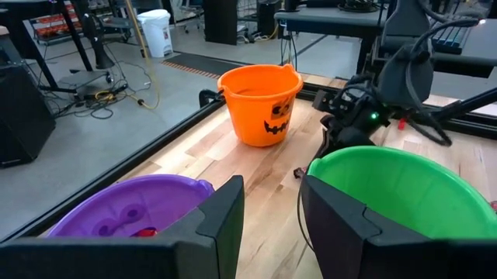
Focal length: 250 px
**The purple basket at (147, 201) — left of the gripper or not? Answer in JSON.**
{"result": true}

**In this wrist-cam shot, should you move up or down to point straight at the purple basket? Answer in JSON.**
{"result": "down"}

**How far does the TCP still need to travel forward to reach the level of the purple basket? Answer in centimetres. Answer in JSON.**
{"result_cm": 15.3}

